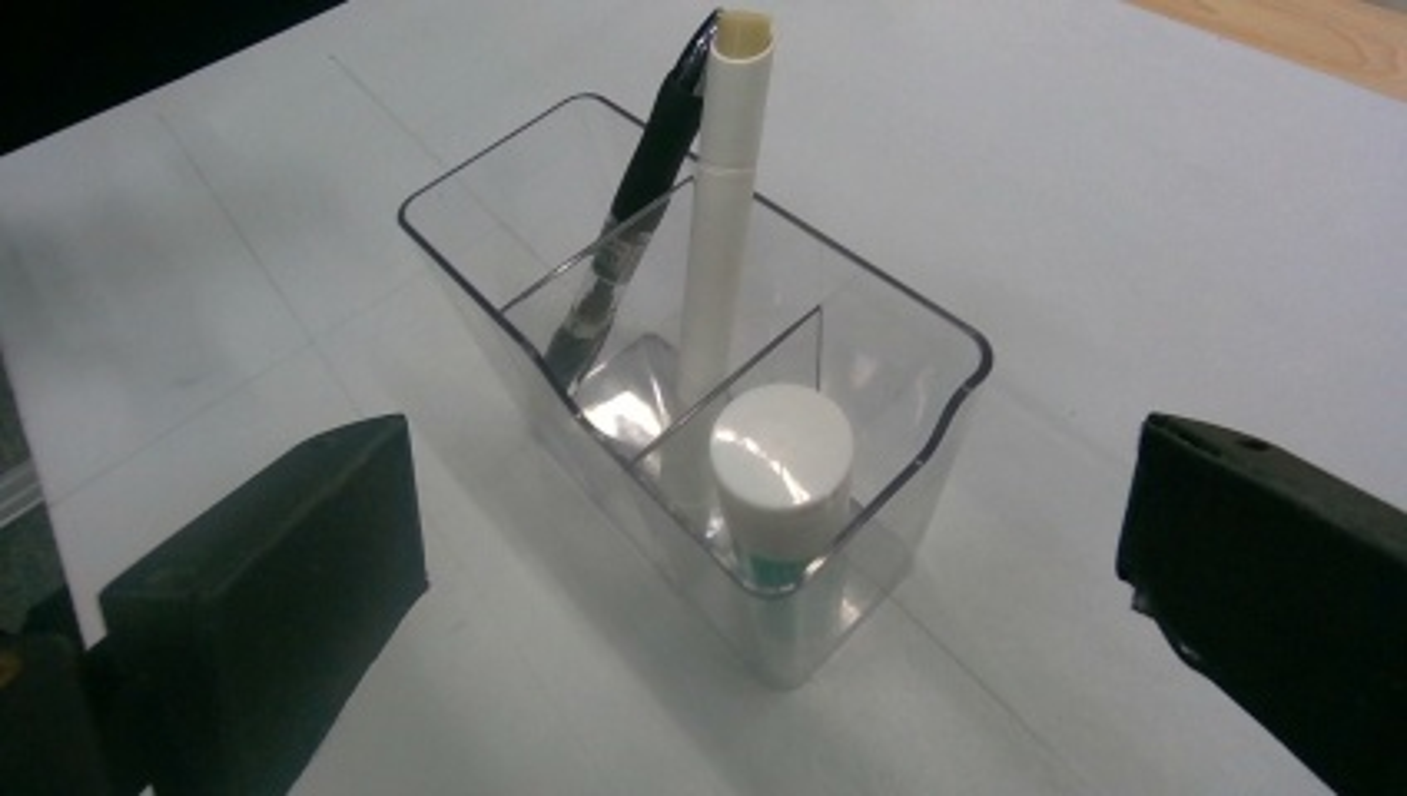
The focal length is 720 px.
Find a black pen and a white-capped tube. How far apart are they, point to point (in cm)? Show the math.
Black pen: pixel (638, 200), depth ≈ 17.5 cm
White-capped tube: pixel (781, 456), depth ≈ 12.5 cm
Gap across the image ≈ 6.5 cm
Depth gap = 17.5 − 12.5 = 5.0 cm
Distance = √(gap across the image² + depth gap²) = √(6.5² + 5.0²) = 8.2 cm
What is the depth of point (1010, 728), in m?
0.19
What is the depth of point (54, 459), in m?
0.27
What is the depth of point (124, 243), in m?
0.34
